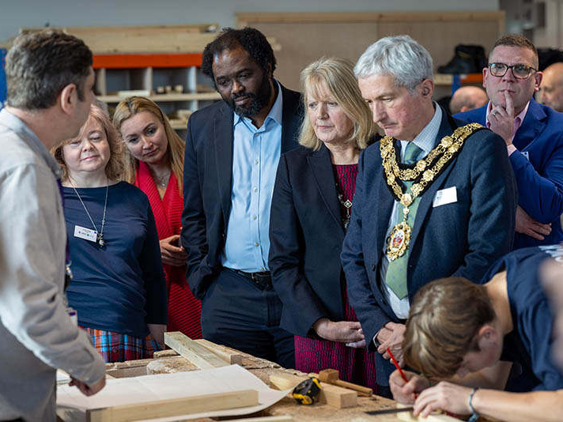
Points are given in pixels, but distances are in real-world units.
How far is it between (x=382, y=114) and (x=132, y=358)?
1353 mm

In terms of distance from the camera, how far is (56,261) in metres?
1.76

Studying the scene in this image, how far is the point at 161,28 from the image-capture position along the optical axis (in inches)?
285

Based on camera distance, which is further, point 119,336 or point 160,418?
point 119,336

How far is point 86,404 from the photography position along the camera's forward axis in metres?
2.08

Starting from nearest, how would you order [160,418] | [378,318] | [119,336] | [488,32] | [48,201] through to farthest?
[48,201] < [160,418] < [378,318] < [119,336] < [488,32]

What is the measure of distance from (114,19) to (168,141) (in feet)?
14.5

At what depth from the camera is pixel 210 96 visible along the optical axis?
6365 millimetres

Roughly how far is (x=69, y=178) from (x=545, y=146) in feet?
6.13

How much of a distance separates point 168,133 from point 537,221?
6.22 feet

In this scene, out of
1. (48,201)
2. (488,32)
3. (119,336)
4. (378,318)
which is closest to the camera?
(48,201)

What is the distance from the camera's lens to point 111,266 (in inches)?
116

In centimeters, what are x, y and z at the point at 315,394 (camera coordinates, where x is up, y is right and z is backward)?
(-52, 10, -213)

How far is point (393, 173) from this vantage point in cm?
245

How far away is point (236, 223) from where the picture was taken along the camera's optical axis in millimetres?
3112

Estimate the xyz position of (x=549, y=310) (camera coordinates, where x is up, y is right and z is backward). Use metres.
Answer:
(-0.23, 0.63, -1.80)

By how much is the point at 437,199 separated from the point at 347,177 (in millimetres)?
569

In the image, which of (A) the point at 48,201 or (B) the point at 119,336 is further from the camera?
(B) the point at 119,336

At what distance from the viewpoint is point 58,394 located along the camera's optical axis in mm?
2177

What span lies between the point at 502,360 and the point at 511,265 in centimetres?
28

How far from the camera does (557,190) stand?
2.61m

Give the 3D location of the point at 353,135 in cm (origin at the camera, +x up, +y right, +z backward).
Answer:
(28, 27, -284)

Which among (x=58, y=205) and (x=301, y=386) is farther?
(x=301, y=386)
